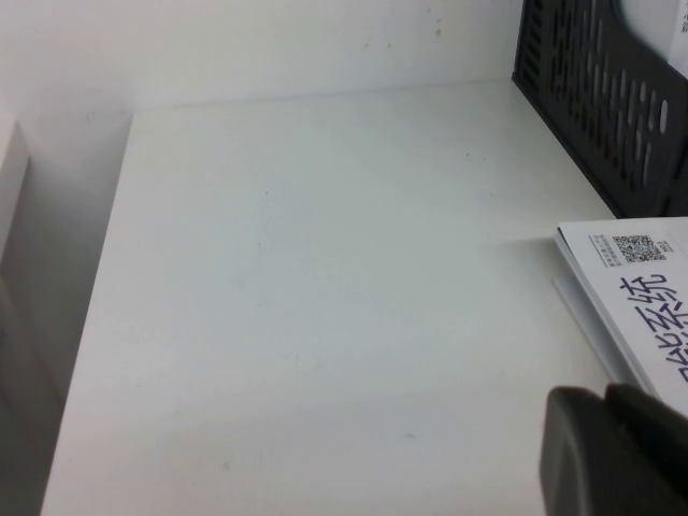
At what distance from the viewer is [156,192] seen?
470 mm

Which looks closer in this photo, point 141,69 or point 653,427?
point 653,427

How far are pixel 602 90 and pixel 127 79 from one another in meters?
0.372

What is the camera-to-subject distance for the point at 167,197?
46.6 centimetres

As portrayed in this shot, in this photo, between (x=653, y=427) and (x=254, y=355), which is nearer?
(x=653, y=427)

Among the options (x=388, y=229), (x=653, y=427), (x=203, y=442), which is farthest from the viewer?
(x=388, y=229)

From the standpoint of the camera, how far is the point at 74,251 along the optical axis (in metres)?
0.642

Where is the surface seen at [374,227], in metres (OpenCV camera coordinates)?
(0.023, -0.026, 0.432)

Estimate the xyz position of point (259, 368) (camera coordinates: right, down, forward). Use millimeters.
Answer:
(-42, 53, 338)

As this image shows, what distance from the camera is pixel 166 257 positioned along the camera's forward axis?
41.2cm

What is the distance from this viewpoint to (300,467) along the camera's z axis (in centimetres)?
29.2

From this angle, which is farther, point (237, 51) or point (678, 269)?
point (237, 51)

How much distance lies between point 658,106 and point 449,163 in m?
0.153

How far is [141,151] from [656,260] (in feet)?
1.240

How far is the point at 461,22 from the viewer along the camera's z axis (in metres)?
0.565

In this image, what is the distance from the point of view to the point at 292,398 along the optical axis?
32.2cm

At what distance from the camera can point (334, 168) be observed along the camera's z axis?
0.491 m

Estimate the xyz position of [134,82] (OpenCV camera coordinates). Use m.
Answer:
(-0.172, -0.155, 0.549)

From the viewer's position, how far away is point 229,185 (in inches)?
18.75

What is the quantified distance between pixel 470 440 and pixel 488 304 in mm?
95

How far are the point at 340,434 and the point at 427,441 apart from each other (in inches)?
1.59

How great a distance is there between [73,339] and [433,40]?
1.579 ft

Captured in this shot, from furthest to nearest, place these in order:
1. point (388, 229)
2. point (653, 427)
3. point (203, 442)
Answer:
point (388, 229), point (203, 442), point (653, 427)
